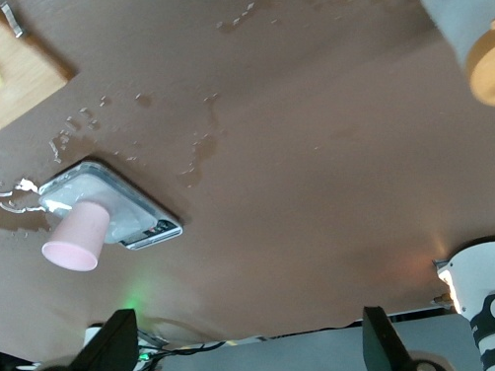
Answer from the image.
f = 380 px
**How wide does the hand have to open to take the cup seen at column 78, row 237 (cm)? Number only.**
6.7

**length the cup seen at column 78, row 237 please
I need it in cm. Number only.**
10.4

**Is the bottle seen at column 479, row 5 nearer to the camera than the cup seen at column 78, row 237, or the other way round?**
bottle

